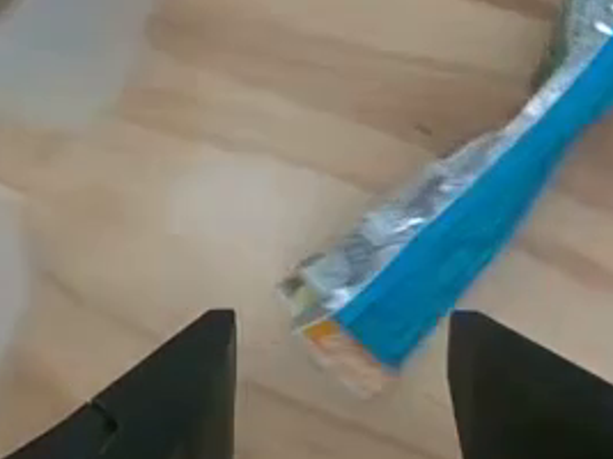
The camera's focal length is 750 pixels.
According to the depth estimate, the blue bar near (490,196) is 19.4 centimetres from the camera.
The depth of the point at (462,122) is 21.5 centimetres.
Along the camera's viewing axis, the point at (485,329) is 9.9 centimetres out.
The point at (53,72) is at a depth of 21.6 centimetres.
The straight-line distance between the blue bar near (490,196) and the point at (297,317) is 6.1 centimetres.
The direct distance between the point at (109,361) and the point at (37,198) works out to 5.2 centimetres.
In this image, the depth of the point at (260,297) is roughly 20.8 centimetres.
